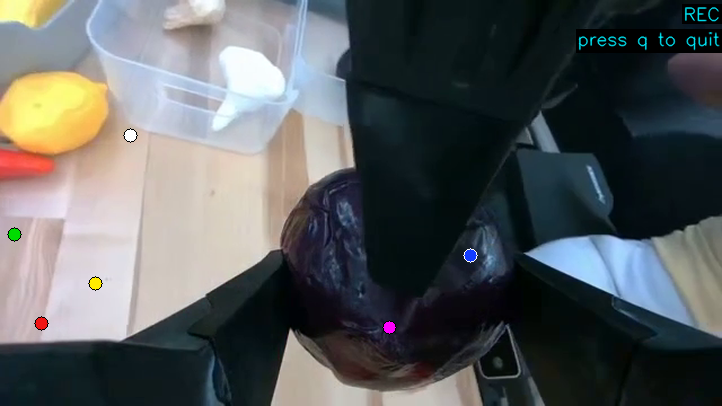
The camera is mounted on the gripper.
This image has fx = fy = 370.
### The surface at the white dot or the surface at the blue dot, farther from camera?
the surface at the white dot

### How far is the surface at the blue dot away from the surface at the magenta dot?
2.5 centimeters

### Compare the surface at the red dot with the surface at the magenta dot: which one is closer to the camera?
the surface at the magenta dot

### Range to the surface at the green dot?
23.2 centimeters

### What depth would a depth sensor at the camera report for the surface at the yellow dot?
23.9 centimeters

